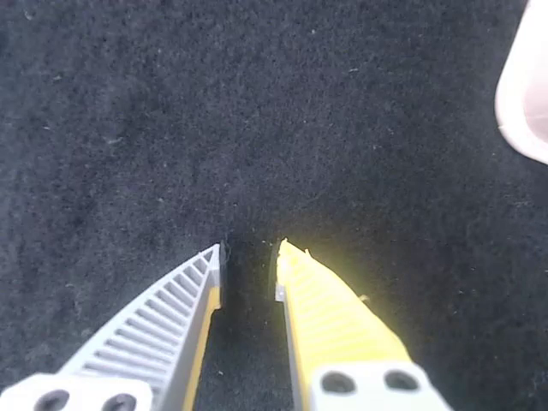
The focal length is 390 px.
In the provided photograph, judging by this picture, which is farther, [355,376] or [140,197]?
[140,197]

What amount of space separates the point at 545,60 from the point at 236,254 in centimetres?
11.7

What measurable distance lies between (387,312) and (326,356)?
5.8 cm

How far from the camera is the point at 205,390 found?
12.6cm

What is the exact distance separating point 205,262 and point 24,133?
67 mm

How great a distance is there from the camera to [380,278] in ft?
0.42

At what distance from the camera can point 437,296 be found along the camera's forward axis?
13.1cm

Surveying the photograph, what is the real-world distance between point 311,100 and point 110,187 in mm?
68

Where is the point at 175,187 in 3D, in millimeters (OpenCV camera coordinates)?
(-28, -4, 121)

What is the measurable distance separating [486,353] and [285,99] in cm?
10.9

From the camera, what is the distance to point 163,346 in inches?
3.35

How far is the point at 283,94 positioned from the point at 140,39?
0.05m

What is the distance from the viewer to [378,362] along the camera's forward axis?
0.07 metres

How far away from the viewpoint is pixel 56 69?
0.384 ft

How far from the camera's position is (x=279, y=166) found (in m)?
0.12

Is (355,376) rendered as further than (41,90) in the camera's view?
No

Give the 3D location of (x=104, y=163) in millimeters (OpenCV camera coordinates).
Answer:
(-49, -11, 119)

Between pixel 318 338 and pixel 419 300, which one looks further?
pixel 419 300

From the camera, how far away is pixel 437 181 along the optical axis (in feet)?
0.42

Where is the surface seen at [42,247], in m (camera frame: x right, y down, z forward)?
(-0.067, 0.014, 0.118)

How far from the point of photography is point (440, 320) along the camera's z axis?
0.431 ft
